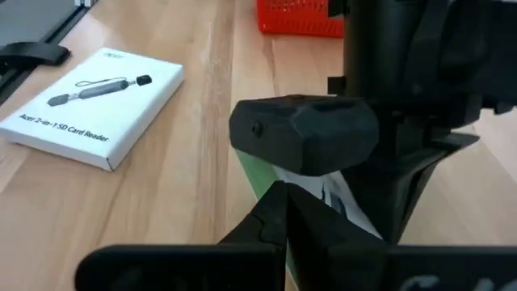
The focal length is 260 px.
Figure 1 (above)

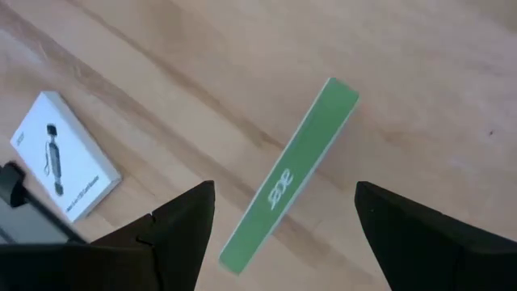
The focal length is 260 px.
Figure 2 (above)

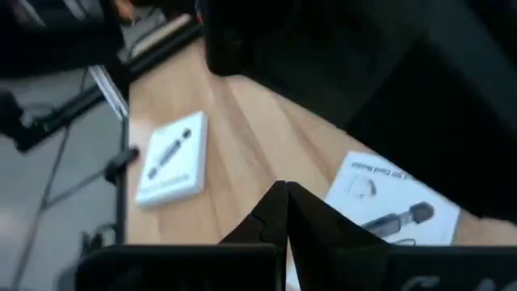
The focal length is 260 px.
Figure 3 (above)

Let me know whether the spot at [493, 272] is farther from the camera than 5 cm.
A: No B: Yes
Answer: A
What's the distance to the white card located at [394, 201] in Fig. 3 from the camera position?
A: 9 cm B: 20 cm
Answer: B
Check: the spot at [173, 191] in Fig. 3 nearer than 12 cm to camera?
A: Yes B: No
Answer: B
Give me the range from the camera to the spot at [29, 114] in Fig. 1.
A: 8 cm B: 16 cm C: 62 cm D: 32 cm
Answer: B
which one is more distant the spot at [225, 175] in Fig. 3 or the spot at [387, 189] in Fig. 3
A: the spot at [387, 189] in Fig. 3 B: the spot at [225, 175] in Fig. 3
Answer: B
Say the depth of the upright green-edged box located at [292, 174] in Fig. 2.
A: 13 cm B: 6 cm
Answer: A
